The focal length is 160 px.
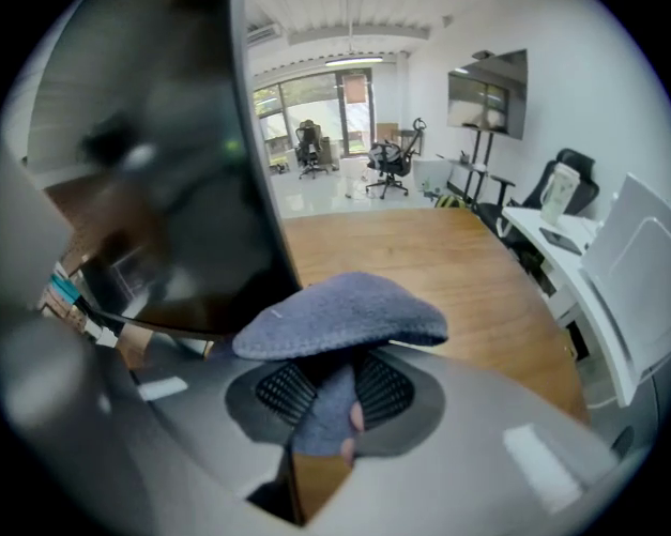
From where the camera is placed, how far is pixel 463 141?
1464 millimetres

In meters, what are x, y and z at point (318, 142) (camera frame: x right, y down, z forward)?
(-0.352, -2.508, 2.700)

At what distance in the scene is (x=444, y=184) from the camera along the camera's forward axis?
6.748 feet

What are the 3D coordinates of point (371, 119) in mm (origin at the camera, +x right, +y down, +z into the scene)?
(998, -4095, 3364)

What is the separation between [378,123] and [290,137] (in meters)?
2.65

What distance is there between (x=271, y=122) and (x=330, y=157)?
2676 millimetres

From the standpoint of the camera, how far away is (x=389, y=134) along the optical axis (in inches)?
135.06

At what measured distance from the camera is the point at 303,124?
2.45m

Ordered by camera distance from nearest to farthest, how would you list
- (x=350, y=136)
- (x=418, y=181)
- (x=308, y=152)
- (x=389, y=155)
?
(x=389, y=155), (x=418, y=181), (x=308, y=152), (x=350, y=136)

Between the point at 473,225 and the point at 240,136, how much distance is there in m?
0.53

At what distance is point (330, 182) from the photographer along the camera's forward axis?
282.4cm

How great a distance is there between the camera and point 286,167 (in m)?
4.01

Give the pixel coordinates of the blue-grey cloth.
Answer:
(340,316)

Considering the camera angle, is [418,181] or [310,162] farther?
[310,162]

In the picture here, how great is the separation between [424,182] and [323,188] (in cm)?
166.5

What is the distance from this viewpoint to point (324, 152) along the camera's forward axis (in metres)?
3.17

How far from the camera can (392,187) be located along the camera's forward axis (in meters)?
2.27

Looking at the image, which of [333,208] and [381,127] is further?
[381,127]
